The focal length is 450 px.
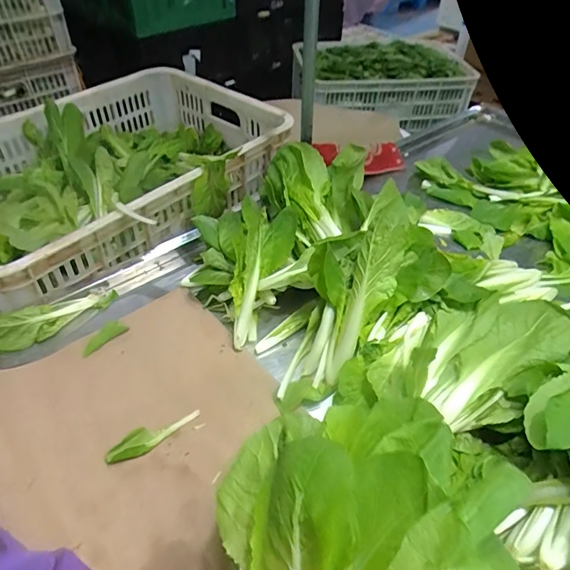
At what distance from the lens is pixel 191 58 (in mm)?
1434

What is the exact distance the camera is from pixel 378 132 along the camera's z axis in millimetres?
1315

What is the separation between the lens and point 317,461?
25.2 centimetres

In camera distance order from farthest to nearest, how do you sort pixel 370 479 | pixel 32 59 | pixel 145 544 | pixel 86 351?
pixel 32 59, pixel 86 351, pixel 145 544, pixel 370 479

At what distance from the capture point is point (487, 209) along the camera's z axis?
0.731 m

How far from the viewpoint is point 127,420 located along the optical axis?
469 mm

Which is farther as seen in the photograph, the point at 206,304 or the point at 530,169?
the point at 530,169

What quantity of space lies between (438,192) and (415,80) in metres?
0.867

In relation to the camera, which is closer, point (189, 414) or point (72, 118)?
point (189, 414)

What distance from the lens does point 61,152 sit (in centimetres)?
78.5

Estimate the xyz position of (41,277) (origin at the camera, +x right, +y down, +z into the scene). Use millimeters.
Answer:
(-314, -10, 581)

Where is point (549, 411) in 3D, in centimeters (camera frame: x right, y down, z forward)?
(21.1, 10.1, 36.0)

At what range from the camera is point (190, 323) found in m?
0.563

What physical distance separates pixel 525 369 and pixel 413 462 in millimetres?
265

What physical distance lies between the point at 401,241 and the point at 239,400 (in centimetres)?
24.8

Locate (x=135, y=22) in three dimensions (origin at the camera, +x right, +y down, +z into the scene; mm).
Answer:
(-409, -715, 1229)

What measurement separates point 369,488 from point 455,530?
0.155 ft

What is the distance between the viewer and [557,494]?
37.2cm

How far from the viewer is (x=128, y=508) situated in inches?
16.01

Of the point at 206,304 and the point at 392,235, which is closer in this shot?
the point at 392,235

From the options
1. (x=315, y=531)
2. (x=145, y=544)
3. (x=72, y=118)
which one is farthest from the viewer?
(x=72, y=118)

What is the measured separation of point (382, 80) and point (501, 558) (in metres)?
1.424

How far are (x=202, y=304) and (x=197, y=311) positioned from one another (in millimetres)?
15
